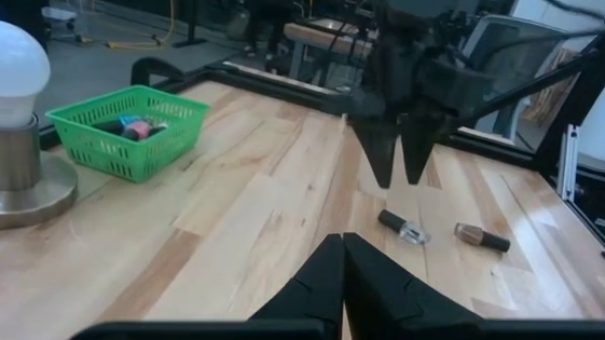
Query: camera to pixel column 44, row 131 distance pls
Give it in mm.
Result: 408 mm.
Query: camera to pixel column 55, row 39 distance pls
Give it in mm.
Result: 3710 mm.
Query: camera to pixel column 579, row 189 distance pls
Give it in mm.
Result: 675 mm.
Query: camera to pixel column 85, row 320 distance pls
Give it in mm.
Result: 237 mm.
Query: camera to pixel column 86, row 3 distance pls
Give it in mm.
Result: 4546 mm.
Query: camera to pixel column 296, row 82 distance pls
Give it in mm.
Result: 858 mm.
